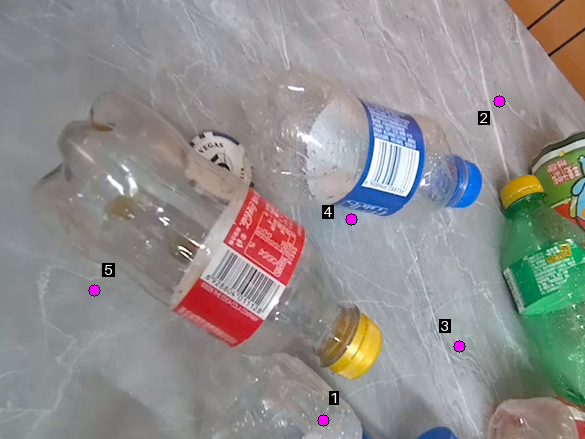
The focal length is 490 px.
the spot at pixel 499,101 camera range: 43.4 centimetres
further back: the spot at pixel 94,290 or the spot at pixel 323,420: the spot at pixel 94,290
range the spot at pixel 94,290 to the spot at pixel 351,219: 15.5 centimetres
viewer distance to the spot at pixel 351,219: 30.8 centimetres
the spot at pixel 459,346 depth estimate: 31.4 centimetres
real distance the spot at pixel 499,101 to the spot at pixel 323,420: 34.4 centimetres
